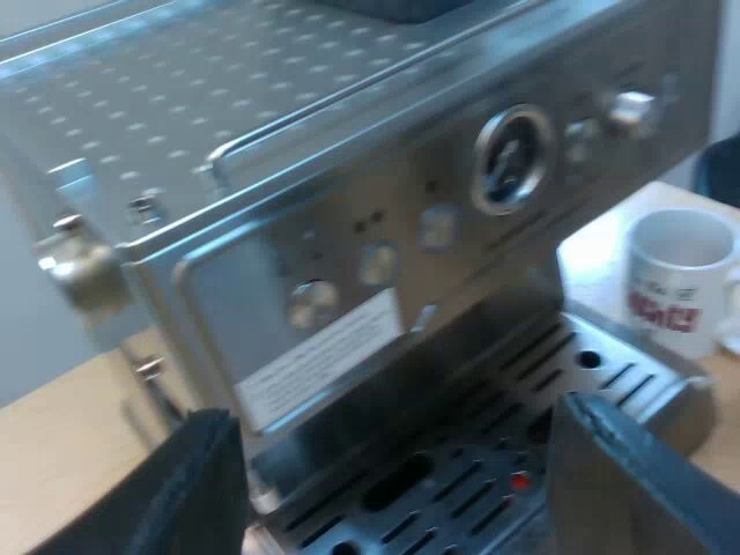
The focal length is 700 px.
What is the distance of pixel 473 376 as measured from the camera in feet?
1.656

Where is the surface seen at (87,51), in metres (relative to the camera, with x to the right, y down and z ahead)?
(-0.143, -0.119, 0.346)

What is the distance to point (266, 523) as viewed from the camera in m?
0.436

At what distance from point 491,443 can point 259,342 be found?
0.854ft

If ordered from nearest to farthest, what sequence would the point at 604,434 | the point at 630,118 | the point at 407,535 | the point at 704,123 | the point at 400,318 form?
the point at 604,434
the point at 400,318
the point at 630,118
the point at 704,123
the point at 407,535

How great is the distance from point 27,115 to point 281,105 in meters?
0.115

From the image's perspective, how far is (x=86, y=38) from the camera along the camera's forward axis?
0.356 m

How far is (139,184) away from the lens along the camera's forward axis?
0.227m

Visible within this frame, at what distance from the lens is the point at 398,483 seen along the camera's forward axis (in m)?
0.446

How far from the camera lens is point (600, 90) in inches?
11.94

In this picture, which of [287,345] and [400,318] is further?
[400,318]

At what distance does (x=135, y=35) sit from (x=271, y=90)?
0.126m

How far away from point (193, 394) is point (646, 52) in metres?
0.242

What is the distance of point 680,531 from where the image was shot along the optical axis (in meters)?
0.076

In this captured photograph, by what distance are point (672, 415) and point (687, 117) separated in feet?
0.656

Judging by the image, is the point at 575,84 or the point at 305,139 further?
the point at 575,84

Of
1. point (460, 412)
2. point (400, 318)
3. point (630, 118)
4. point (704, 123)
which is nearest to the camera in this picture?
point (400, 318)

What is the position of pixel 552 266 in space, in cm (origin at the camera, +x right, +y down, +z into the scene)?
(13.1, -2.2, 53.5)

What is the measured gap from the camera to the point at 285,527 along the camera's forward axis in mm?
432

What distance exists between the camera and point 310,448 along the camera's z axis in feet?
1.461

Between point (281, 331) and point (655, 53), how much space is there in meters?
0.213

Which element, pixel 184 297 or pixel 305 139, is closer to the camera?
pixel 184 297

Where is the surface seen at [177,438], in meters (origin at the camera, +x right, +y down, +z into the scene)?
(-0.029, 0.021, 0.101)
